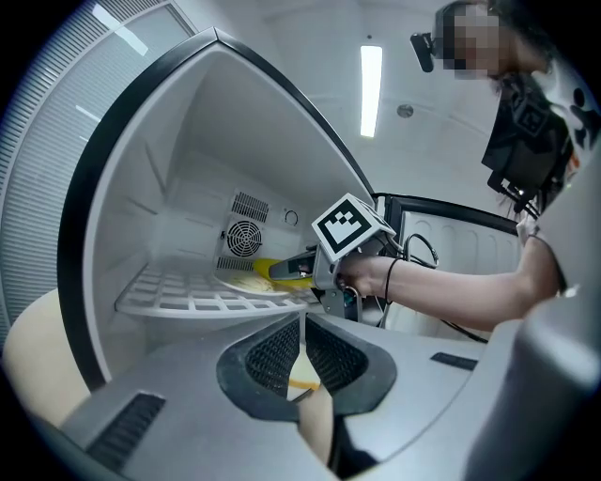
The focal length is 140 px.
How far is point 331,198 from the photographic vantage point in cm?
31.8

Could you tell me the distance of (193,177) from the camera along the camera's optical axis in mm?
214

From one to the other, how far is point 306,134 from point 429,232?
29.6cm

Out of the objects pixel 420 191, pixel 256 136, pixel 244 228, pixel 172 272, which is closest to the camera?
pixel 256 136

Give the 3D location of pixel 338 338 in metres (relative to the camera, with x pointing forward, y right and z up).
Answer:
(0.068, 0.020, -0.054)

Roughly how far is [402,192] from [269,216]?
285.8 centimetres

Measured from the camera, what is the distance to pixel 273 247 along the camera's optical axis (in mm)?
364

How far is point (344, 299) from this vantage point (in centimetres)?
16.5

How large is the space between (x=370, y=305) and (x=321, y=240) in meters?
0.12

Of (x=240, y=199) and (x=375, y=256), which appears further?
(x=240, y=199)

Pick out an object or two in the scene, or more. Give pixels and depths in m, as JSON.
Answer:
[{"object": "corn", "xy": [263, 269], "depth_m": 0.275}, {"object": "shelf", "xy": [187, 299], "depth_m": 0.127}]

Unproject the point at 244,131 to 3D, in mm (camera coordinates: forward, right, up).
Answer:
(156, -77, 148)

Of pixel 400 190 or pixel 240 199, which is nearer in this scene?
pixel 240 199

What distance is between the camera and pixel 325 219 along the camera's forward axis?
17.7 centimetres

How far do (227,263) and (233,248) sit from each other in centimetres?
3.5

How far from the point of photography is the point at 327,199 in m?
0.33

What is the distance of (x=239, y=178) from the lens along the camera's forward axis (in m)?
0.28

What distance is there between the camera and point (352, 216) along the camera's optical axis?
0.509 feet
